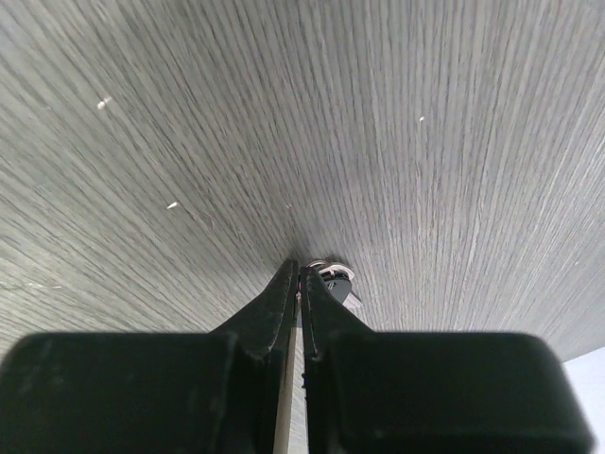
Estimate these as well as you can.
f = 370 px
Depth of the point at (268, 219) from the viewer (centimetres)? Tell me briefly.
The point at (268, 219) lies at roughly 12.4 cm from the camera.
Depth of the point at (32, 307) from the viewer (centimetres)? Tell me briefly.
The point at (32, 307) lies at roughly 12.2 cm from the camera.
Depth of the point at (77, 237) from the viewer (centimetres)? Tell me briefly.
The point at (77, 237) lies at roughly 10.6 cm from the camera.
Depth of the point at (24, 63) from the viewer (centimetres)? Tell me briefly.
The point at (24, 63) lies at roughly 7.0 cm from the camera.
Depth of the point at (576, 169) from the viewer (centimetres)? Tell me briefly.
The point at (576, 169) lies at roughly 15.9 cm from the camera.
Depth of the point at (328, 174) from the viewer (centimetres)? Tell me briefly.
The point at (328, 174) lies at roughly 11.7 cm from the camera.
